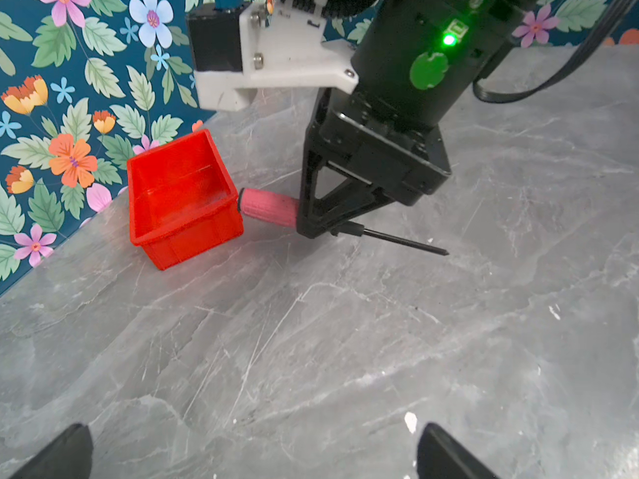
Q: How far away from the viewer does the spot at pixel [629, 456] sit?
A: Roughly 24.0 cm.
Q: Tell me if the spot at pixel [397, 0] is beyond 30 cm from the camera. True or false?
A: False.
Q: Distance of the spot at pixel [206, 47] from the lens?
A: Its depth is about 17.0 cm.
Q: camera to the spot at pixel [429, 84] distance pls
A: It's about 16.4 cm away.
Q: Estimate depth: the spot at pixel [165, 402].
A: Roughly 28.1 cm.
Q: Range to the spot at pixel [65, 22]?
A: It's about 43.1 cm away.
